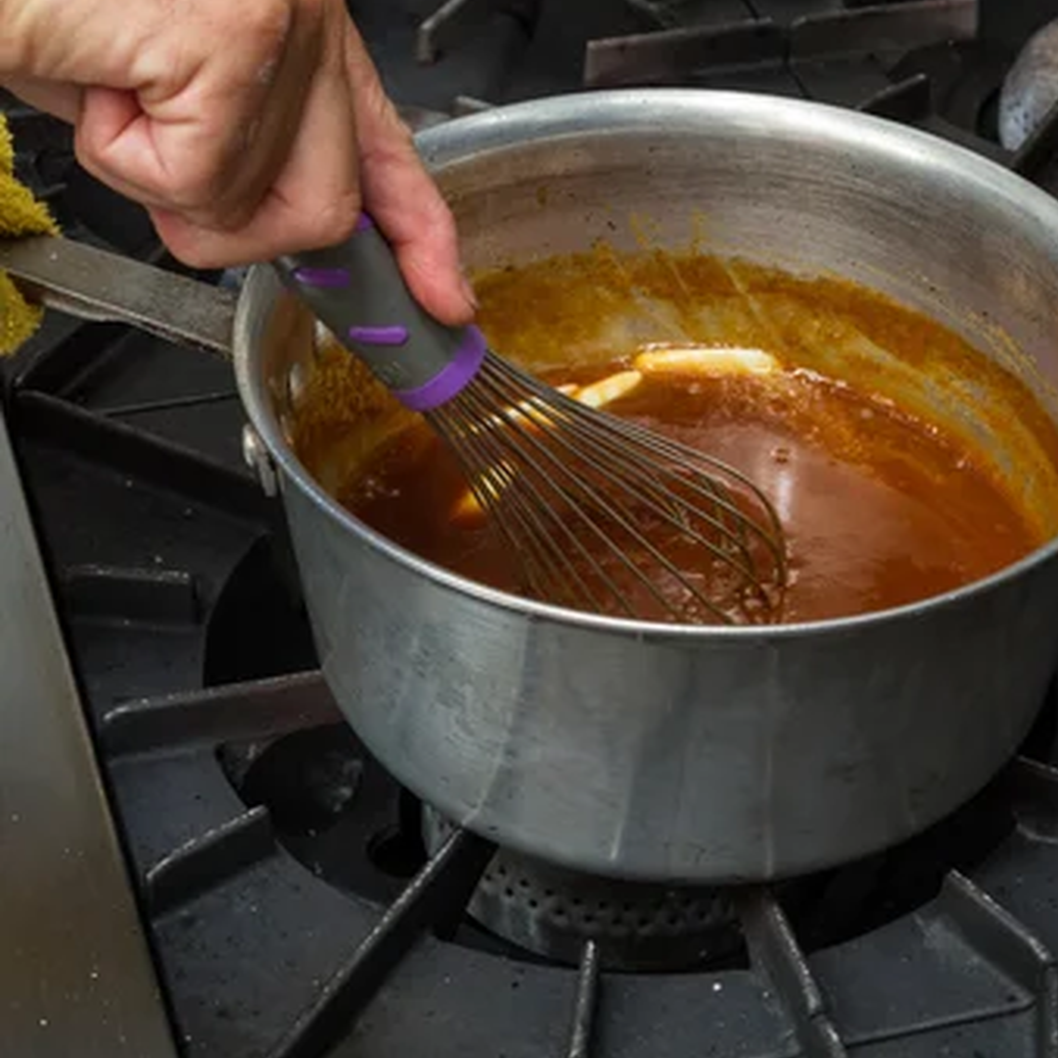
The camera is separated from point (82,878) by 0.72m.
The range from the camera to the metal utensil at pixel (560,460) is 0.77m.
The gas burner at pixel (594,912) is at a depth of 0.75m.
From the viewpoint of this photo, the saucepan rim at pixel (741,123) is 0.79m away.
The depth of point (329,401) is 0.79m.
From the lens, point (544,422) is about 0.76m away.
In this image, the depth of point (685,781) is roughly 0.68m.
